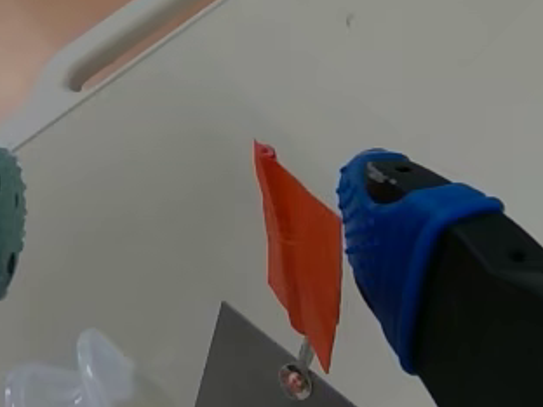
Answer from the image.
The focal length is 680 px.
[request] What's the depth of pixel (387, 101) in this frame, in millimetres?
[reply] 300 millimetres
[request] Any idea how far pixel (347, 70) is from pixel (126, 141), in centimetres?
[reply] 10.6 centimetres
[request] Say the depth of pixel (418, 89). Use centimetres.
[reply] 30.0 centimetres
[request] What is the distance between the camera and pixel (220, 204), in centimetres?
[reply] 29.2 centimetres
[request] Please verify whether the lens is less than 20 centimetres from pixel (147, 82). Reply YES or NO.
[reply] NO
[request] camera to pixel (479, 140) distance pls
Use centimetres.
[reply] 28.6 centimetres
